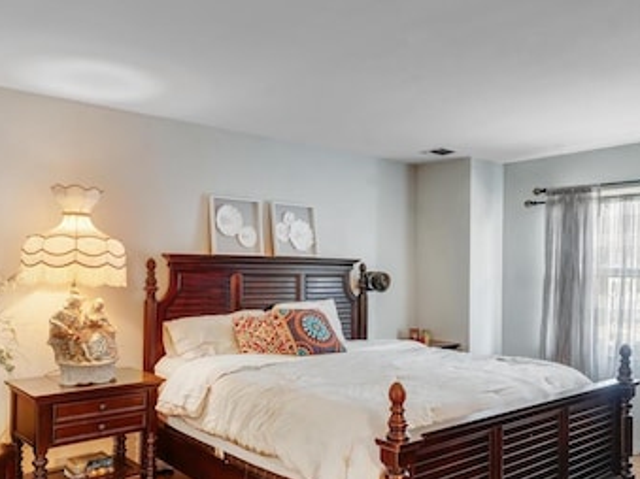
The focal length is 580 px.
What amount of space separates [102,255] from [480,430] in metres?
2.20

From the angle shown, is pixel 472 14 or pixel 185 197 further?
pixel 185 197

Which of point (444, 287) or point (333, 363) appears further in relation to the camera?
point (444, 287)

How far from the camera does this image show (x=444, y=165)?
5.40 metres

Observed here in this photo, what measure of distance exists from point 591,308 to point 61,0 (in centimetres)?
426

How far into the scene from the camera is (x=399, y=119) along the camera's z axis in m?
3.99

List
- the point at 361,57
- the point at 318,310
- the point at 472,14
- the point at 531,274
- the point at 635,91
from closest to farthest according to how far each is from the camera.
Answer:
the point at 472,14 < the point at 361,57 < the point at 635,91 < the point at 318,310 < the point at 531,274

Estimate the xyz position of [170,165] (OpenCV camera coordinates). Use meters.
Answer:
(-1.03, -0.51, 3.94)

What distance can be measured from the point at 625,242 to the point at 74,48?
4.07 meters

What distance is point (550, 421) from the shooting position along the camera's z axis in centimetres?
286

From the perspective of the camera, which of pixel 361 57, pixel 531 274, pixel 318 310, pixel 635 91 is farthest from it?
pixel 531 274

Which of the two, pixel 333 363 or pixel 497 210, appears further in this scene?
pixel 497 210

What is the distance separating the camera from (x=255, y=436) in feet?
8.52

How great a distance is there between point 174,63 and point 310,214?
2046mm

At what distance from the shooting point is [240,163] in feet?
14.2

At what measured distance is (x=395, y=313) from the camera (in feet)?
17.7

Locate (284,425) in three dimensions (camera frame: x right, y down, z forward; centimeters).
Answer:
(-16, 82, 248)

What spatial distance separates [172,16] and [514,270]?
3994 mm

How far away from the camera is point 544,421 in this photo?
2.83 meters

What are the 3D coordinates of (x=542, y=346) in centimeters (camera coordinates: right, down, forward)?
(189, 92, 496)

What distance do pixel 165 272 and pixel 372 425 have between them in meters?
2.12

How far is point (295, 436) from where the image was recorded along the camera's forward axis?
2403 millimetres

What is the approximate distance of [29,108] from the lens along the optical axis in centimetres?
335
